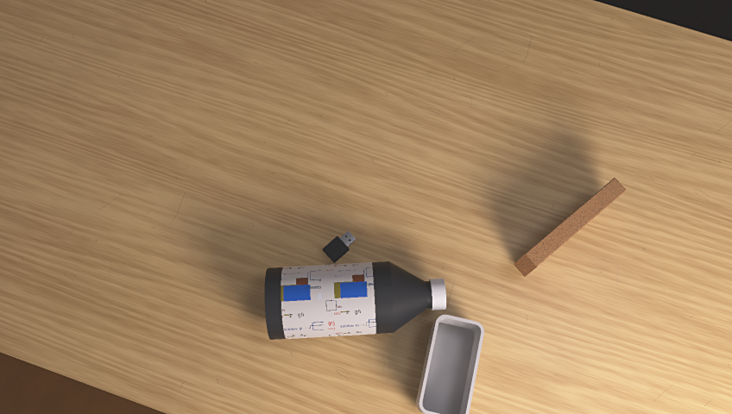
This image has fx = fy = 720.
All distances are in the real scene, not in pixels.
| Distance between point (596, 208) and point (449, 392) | 9 in |
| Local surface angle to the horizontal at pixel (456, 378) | 0 deg |
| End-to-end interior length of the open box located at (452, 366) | 3 in |
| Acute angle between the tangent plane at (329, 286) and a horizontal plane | 13 deg |
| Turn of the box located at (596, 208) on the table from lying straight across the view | 40 deg |
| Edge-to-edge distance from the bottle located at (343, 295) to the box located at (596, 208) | 3 in |
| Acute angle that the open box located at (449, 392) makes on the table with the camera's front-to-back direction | 13 deg |
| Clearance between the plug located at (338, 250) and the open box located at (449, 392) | 4 in |
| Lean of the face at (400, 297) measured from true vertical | 56 deg |
